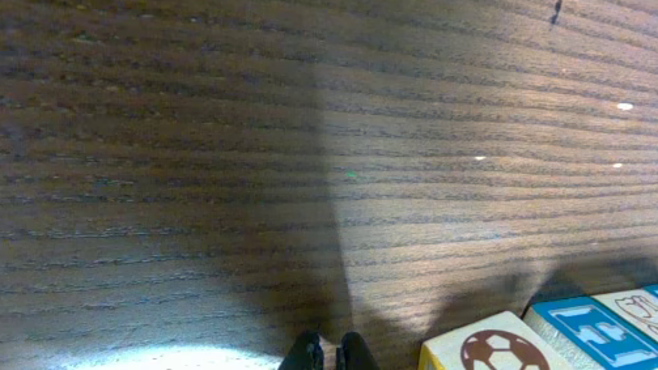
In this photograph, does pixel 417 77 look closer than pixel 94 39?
No

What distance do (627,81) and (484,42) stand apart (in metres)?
0.048

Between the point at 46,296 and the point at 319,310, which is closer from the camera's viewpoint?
the point at 46,296

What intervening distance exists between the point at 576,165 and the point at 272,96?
8.2cm

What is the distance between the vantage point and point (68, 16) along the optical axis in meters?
0.053

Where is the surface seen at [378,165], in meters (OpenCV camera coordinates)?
(0.010, -0.004, 0.082)

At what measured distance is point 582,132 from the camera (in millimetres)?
103

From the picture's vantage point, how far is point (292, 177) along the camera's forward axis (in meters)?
0.075

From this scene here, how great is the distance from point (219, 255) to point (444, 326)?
0.068 m

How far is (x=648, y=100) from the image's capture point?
10.8 centimetres

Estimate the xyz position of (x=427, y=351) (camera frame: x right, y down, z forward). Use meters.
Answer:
(0.025, 0.042, 0.106)

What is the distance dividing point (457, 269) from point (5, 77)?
96 millimetres

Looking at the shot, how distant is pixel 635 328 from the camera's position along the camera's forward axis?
0.118m

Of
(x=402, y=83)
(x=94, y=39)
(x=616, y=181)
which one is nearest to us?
(x=94, y=39)

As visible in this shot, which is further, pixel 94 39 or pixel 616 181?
pixel 616 181

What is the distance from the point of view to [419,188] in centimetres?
8.9

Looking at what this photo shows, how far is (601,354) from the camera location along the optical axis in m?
0.104

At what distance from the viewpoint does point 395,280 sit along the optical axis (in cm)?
9.8

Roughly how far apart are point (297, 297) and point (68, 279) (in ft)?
0.136

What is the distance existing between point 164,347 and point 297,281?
0.028 m

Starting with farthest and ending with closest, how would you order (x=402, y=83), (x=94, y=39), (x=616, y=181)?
1. (x=616, y=181)
2. (x=402, y=83)
3. (x=94, y=39)

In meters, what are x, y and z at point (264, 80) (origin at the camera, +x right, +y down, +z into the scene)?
(-0.010, -0.016, 0.066)

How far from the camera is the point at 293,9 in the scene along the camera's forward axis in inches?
2.51
